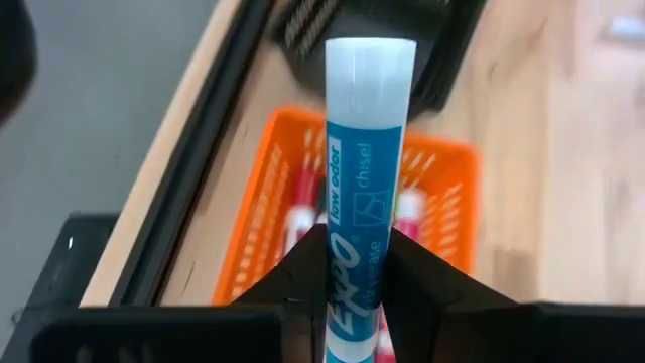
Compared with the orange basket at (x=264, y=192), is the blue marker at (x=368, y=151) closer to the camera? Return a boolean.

True

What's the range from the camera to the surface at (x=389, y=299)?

8.5 cm.

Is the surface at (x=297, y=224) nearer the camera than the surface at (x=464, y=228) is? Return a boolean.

False

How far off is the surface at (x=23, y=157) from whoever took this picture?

106.1 cm.

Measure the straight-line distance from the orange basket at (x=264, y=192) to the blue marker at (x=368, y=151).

11.1 cm.

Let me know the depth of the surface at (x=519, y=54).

26.0 cm.

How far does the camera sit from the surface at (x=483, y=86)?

25.0 cm.

